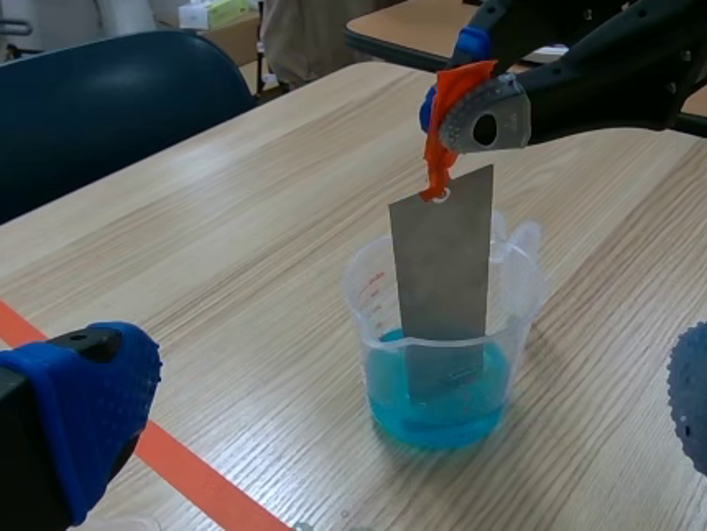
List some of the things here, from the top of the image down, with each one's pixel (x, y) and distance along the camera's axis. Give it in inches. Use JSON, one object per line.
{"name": "cardboard box", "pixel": [239, 38], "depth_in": 85.4}
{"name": "clear plastic measuring cup", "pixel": [452, 408], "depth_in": 12.5}

